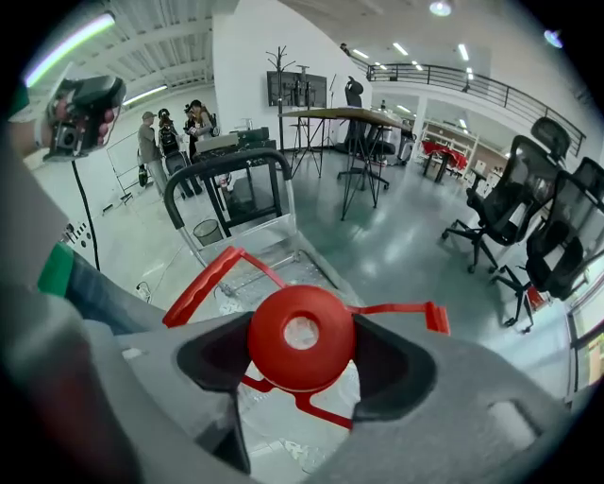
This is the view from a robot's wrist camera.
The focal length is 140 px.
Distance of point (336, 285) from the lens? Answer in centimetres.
Maybe 80.1cm.
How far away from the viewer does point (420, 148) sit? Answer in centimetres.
Looks like 335.0cm.
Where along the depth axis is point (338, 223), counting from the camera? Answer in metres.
Looks like 1.066m.
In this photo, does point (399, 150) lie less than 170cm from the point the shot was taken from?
Nope
